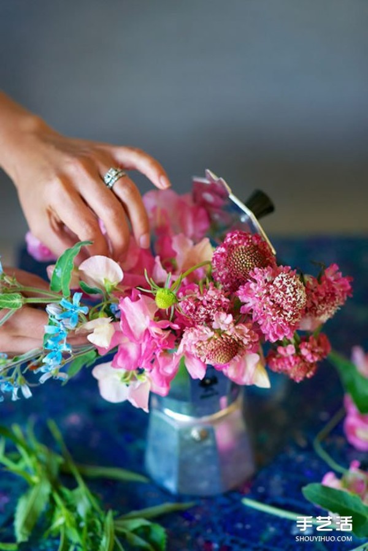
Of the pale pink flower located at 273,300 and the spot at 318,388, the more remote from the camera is the spot at 318,388.
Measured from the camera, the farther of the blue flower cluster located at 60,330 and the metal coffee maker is the metal coffee maker.
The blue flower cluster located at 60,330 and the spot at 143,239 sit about 14.3 cm from each other.
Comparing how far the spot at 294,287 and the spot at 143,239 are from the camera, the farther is the spot at 143,239.
